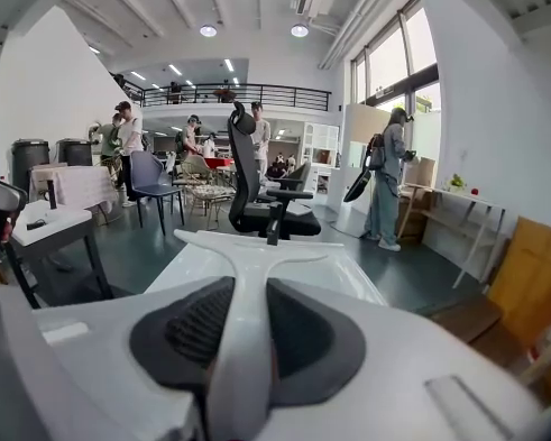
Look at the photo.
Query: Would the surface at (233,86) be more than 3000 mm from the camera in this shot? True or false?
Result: true
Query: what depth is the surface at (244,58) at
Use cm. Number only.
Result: 421.9
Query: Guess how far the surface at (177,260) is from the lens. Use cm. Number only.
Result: 48.1
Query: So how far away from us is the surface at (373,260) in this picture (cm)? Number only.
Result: 166.0
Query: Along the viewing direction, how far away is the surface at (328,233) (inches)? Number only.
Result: 87.7
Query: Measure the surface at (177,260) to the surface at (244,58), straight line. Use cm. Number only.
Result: 684.3
